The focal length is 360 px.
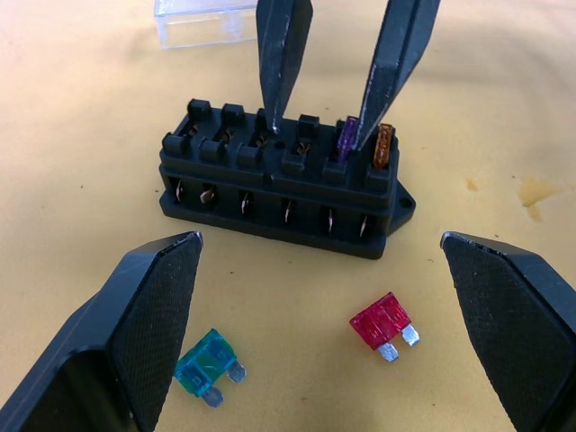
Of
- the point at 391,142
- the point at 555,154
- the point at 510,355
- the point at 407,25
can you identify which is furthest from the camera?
the point at 555,154

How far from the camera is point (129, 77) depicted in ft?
0.736

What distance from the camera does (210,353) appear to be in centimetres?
11.9

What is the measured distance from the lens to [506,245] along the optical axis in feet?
0.275

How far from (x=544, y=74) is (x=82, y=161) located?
0.272m

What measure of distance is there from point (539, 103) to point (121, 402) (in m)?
0.241

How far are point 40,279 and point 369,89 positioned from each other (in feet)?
0.479

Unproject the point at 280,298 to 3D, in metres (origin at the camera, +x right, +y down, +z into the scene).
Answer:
(-0.002, 0.032, 0.136)

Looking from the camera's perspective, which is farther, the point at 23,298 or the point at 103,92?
the point at 103,92

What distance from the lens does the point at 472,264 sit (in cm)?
8.7

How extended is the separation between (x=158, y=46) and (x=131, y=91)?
5.1 cm

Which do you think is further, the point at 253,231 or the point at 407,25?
the point at 253,231

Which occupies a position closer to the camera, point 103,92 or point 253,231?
point 253,231

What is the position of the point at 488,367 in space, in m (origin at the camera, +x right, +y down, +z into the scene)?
(0.046, 0.035, 0.080)

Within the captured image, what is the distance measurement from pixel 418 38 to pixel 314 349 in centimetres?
10.8

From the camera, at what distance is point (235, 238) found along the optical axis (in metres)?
0.154

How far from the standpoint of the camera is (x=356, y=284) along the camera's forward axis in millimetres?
138

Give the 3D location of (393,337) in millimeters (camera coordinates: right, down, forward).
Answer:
(37, 43, 123)

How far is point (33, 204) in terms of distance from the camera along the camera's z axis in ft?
0.542

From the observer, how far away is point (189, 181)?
0.486 feet

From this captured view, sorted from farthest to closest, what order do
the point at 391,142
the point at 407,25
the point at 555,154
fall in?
the point at 555,154, the point at 391,142, the point at 407,25

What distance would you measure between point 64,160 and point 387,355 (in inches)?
6.97

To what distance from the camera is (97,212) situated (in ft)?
0.536
